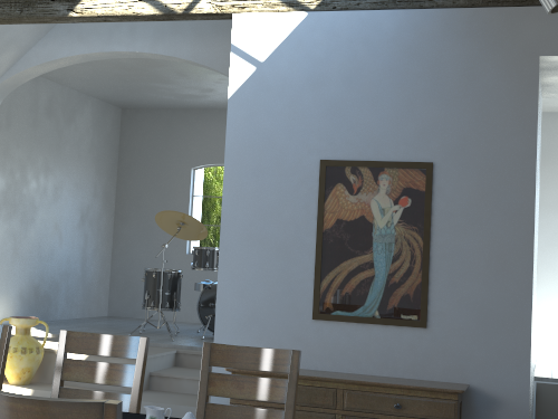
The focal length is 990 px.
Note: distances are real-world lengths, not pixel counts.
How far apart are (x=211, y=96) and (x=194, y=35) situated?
4.35m

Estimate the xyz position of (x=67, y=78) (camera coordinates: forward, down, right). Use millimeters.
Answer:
(11773, -1574, -2550)

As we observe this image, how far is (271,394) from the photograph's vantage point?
4.52m

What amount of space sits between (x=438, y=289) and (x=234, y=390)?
2.14 m

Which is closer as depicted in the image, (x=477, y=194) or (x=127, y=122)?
(x=477, y=194)

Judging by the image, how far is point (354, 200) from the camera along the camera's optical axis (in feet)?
21.3

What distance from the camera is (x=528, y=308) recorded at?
616 cm

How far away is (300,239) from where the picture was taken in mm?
6562

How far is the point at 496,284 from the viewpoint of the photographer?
20.4ft

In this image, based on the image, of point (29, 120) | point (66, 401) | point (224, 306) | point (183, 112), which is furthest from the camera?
point (183, 112)

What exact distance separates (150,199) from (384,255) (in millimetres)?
7794

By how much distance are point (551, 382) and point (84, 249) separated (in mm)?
6526

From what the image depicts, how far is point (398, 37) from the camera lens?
6.48 meters

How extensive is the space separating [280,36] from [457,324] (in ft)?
7.30

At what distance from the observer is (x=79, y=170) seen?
12.8 m

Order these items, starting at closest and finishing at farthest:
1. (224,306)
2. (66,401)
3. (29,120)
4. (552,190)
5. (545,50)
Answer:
(66,401), (545,50), (224,306), (29,120), (552,190)

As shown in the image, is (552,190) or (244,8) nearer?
(244,8)

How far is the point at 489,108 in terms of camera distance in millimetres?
6300

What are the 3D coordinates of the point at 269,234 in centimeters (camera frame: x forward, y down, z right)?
(662, 16, -7)

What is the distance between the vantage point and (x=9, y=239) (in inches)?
441

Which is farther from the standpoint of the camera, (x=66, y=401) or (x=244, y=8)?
(x=244, y=8)

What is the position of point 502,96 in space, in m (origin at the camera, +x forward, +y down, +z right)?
(6.28, -0.71, 1.41)

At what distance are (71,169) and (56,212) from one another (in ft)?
2.20
